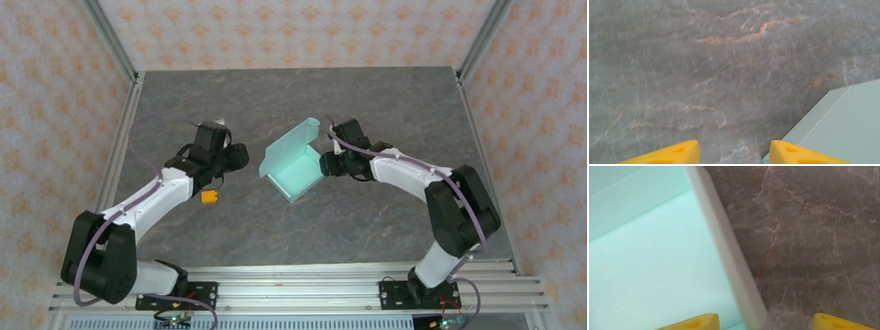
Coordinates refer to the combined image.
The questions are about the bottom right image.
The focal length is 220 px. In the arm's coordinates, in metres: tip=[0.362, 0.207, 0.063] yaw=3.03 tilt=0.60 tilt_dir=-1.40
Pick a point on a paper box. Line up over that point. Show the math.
Paper box: at (646, 265)
Where the gripper would land: (780, 305)
Gap right in the image ≈ -0.097 m
Gap up in the image ≈ 0.024 m
Image right, in the arm's axes = (cos(yaw), sin(yaw)) = (cos(3.03), sin(3.03)) = (-0.994, 0.111)
Image up, in the arm's axes = (-sin(yaw), cos(yaw)) = (-0.111, -0.994)
Move = gap right × image right + gap up × image up = -0.097 × (-0.994, 0.111) + 0.024 × (-0.111, -0.994) = (0.094, -0.035) m
Target = tip + move = (0.362, 0.207) + (0.094, -0.035) = (0.456, 0.172) m
Distance to move = √(0.094² + (-0.035)²) = 0.100 m
Lined up already (within 0.02 m)? 0.100 ≥ 0.02, so no
